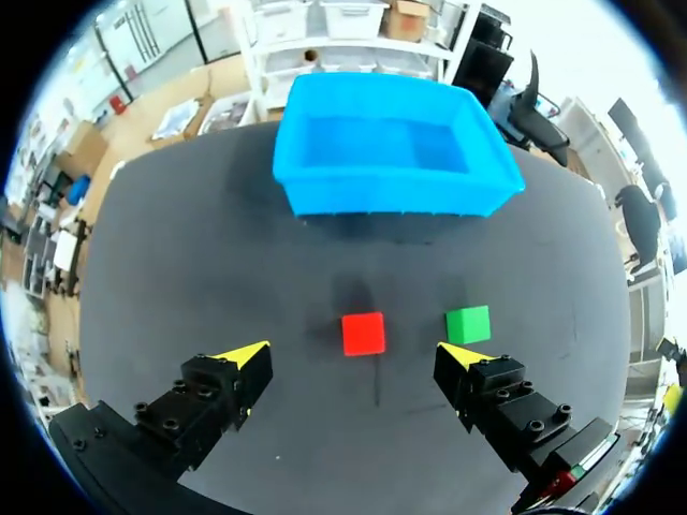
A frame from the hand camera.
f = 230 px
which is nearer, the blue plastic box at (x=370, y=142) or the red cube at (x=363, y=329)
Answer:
The red cube
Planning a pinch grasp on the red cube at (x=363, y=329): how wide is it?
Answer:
~30 millimeters
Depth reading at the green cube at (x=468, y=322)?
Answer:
~169 millimeters
